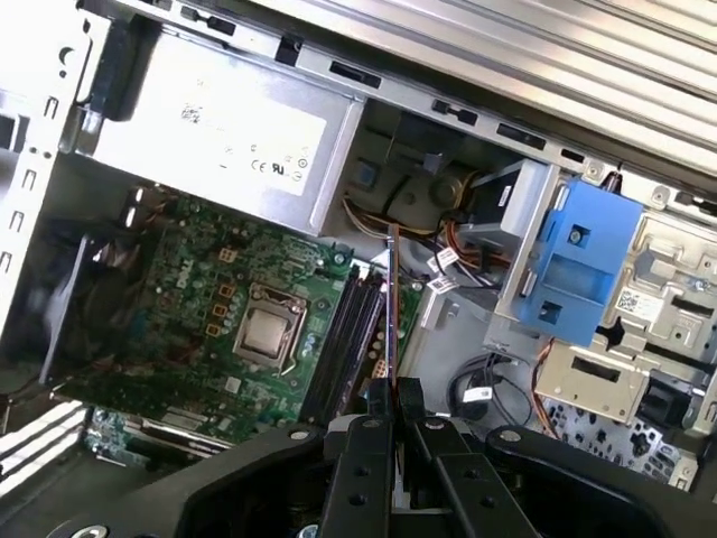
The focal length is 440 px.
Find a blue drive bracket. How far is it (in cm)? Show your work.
Location: (586, 235)
Endpoints: (550, 333), (602, 191)
Size in the image = sqrt((602 - 550)**2 + (333 - 191)**2) = 151 px
Real size ~ 8.0 cm
Distance = focal length * real size / size in the image = 440 * 8.0 / 151 = 23.3 cm
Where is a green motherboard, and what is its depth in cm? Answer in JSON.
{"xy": [240, 296], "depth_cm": 38.8}
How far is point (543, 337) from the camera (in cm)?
26.4
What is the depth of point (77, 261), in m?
0.241
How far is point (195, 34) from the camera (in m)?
0.229
